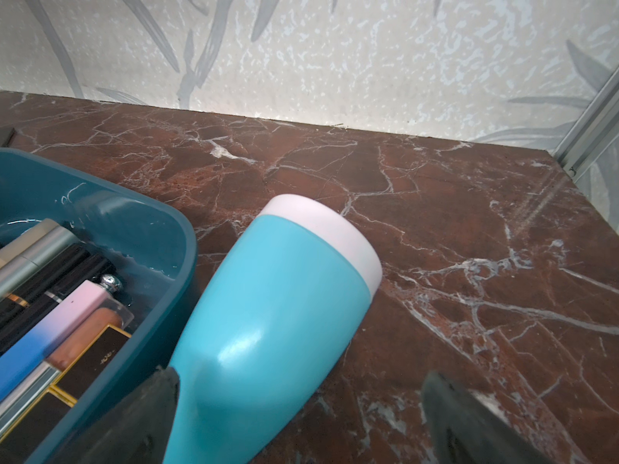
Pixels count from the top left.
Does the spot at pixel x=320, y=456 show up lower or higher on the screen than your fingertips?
lower
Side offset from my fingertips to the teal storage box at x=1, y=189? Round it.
left by 26 cm
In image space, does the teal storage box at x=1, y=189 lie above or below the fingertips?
above
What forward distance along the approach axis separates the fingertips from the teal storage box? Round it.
approximately 15 cm
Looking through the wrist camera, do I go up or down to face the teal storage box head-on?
up
